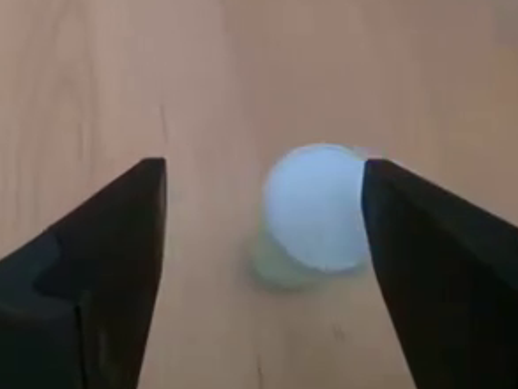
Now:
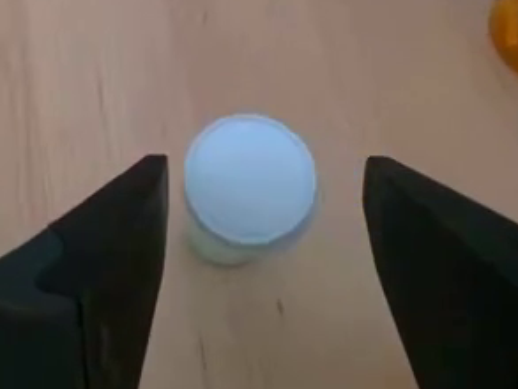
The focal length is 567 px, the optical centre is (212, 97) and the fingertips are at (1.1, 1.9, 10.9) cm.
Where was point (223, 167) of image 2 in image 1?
[298, 193]
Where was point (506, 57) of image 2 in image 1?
out of view
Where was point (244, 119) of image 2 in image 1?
[319, 148]
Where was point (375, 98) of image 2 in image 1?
[432, 127]
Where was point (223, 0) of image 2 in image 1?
[280, 27]
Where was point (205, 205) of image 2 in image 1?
[281, 231]
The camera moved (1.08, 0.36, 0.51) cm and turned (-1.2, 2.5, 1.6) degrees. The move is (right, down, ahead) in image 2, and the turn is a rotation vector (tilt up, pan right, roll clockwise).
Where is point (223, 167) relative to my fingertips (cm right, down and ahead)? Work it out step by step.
Same point in image 1: (298, 193)
Lens distortion: small
With the camera's turn undone = (298, 193) rotated by (1.2, -2.5, -1.6) degrees = (275, 178)
Parallax in x = 275 − 223 = 52 px
Pixels from centre = 275 − 212 = 63 px
Depth = (focal length × move right − pixels from centre × move ahead) ÷ parallax = (567 × 1.08 − 63 × 0.51) ÷ 52 = (612.36 − 32.13) ÷ 52 = 580.23 ÷ 52 = 11.2 cm
Right of the camera = (x − centre x) × depth ÷ focal length = (223 − 212) × 11.2 ÷ 567 = 0.2 cm
Down from the camera = (y − centre y) × depth ÷ focal length = (167 − 97) × 11.2 ÷ 567 = 1.4 cm
From the fingertips = (right, down, depth) − fingertips = (0.2, 1.4, 11.2) − (1.1, 1.9, 10.9) = (-0.9, -0.5, 0.3) cm
Between the fingers? yes
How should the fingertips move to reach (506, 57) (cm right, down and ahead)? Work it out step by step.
Same point in image 1: out of view, so can't triangulate
Depth by eye ≈ 17.4 cm
Right of the camera = (x − centre x) × depth ÷ focal length = (506 − 212) × 17.4 ÷ 567 = 9.0 cm
Down from the camera = (y − centre y) × depth ÷ focal length = (57 − 97) × 17.4 ÷ 567 = -1.2 cm
From the fingertips = (right, down, depth) − fingertips = (9.0, -1.2, 17.4) − (1.1, 1.9, 10.9) = (7.9, -3.1, 6.5) cm
Between the fingers? no
